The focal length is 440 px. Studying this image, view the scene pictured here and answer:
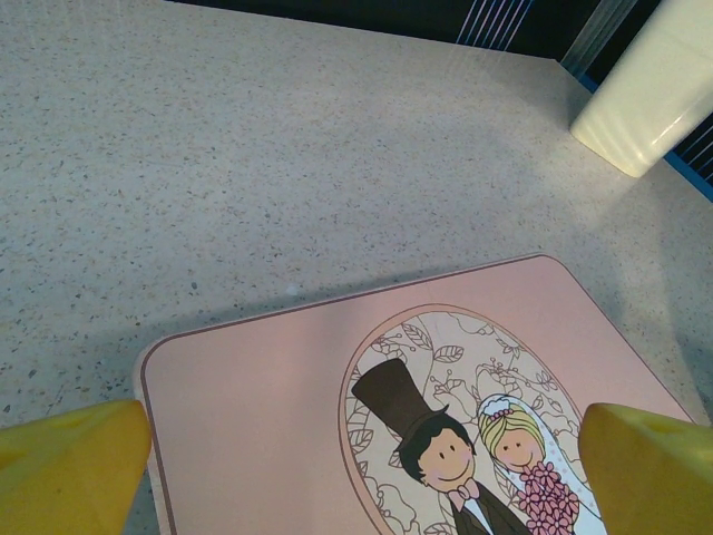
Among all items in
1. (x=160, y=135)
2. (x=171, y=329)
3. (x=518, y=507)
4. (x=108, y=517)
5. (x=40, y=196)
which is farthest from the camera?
(x=160, y=135)

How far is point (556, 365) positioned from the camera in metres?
0.214

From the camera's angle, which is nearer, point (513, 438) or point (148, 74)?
point (513, 438)

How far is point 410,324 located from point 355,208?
188 mm

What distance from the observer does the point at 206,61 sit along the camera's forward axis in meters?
0.444

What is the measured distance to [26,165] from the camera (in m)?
0.297

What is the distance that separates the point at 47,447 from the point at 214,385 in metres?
0.089

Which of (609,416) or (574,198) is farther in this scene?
(574,198)

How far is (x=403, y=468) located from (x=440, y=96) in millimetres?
501

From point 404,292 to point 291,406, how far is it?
8.1cm

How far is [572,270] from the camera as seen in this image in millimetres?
411

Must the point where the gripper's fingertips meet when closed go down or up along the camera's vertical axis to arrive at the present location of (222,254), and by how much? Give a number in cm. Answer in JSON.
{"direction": "up", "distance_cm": 4.3}

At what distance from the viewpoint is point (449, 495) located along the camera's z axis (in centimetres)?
15.8

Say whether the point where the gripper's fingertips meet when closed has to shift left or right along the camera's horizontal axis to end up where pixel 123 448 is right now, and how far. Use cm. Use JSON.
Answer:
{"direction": "left", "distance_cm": 4.7}

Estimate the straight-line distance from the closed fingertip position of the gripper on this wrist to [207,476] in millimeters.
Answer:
75

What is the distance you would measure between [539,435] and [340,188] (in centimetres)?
25.9

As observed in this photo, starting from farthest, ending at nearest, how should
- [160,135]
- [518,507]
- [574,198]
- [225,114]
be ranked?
[574,198] → [225,114] → [160,135] → [518,507]

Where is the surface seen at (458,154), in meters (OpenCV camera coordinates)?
(0.113, -0.125, 0.480)

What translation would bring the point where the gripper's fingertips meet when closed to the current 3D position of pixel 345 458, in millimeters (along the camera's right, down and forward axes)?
(-5, 35, 62)

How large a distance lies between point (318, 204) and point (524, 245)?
7.89 inches

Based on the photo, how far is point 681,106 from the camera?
0.509m

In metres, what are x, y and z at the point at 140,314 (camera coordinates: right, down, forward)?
(-0.128, 0.028, 0.256)

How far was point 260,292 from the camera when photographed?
0.291 m

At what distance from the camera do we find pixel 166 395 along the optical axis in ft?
0.495

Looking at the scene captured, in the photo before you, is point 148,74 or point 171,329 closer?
point 171,329

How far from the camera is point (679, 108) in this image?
20.15 inches

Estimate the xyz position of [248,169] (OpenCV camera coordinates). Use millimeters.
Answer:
(-90, -81, 362)
